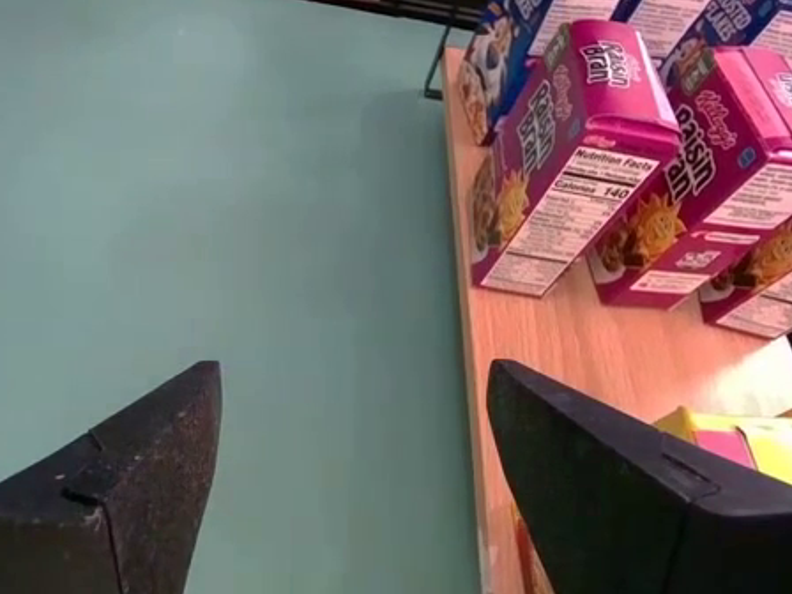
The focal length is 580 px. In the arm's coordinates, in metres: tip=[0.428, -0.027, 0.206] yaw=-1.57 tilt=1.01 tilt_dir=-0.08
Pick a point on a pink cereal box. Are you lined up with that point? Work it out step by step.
Pink cereal box: at (764, 154)
Spot straight below the gripper: (284, 586)
Gap right in the picture: about 0.179 m
Gap up in the picture: about 0.134 m
Picture right, in the arm's axes = (cos(yaw), sin(yaw)) = (cos(-1.57), sin(-1.57)) = (0.001, -1.000)
Picture up, in the arm's axes = (-sin(yaw), cos(yaw)) = (1.000, 0.001)
Move = gap right * picture right + gap up * picture up = 0.179 * (0.001, -1.000) + 0.134 * (1.000, 0.001) = (0.134, -0.179) m
Goal = tip + move = (0.428, -0.027) + (0.134, -0.179) = (0.562, -0.206) m
Distance to move = sqrt(0.134^2 + (-0.179)^2) = 0.224 m
Lined up (within 0.02 m)? 0.224 >= 0.02, so no
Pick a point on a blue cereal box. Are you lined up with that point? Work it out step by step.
Blue cereal box: at (784, 15)
Spot straight below the gripper: (284, 586)
Gap right in the picture: about 0.251 m
Gap up in the picture: about 0.257 m
Picture right, in the arm's axes = (cos(yaw), sin(yaw)) = (cos(-1.57), sin(-1.57)) = (0.001, -1.000)
Picture up, in the arm's axes = (-sin(yaw), cos(yaw)) = (1.000, 0.001)
Move = gap right * picture right + gap up * picture up = 0.251 * (0.001, -1.000) + 0.257 * (1.000, 0.001) = (0.257, -0.251) m
Goal = tip + move = (0.428, -0.027) + (0.257, -0.251) = (0.685, -0.278) m
Distance to move = sqrt(0.257^2 + (-0.251)^2) = 0.359 m
Lined up (within 0.02 m)? 0.359 >= 0.02, so no
